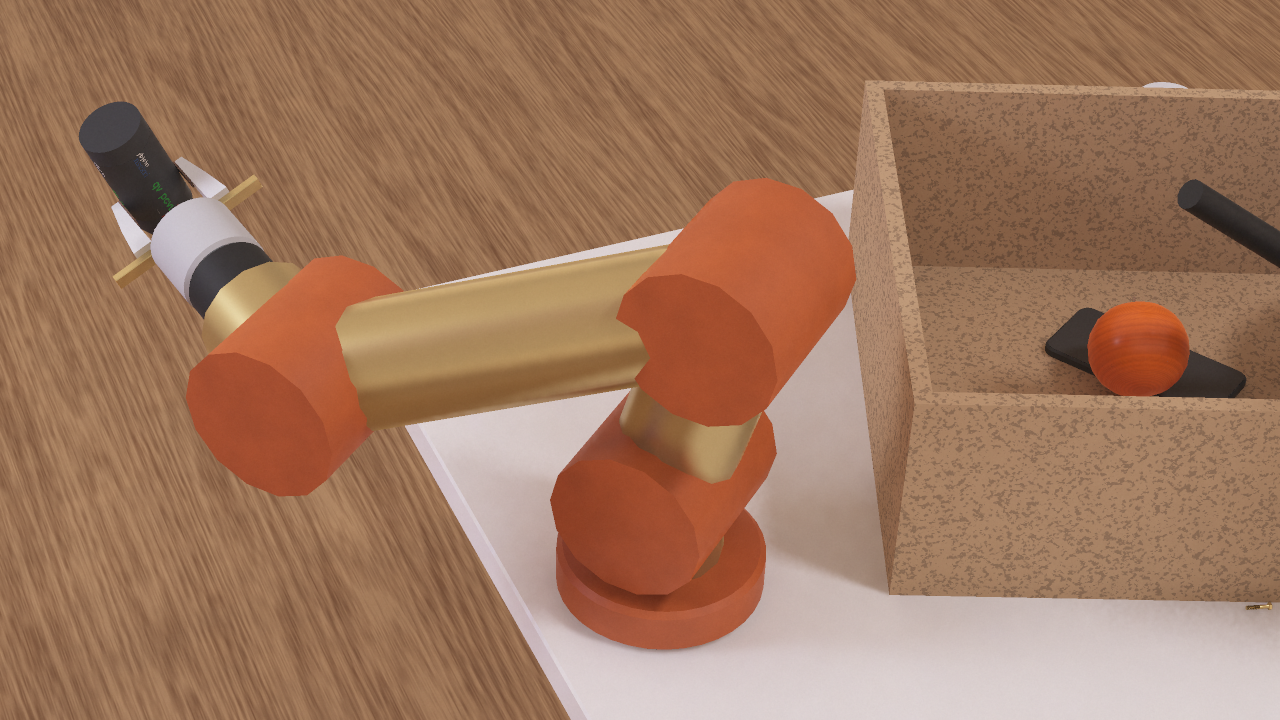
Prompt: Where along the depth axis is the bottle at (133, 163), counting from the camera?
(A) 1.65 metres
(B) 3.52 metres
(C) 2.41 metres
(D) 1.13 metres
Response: (A) 1.65 metres

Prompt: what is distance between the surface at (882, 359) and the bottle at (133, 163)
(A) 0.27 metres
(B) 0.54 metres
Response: (B) 0.54 metres

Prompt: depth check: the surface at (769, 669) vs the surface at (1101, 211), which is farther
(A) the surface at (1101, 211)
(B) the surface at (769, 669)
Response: (A) the surface at (1101, 211)

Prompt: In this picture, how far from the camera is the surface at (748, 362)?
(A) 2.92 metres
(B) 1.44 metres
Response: (B) 1.44 metres

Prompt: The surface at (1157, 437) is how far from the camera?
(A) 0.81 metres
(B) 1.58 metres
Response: (B) 1.58 metres

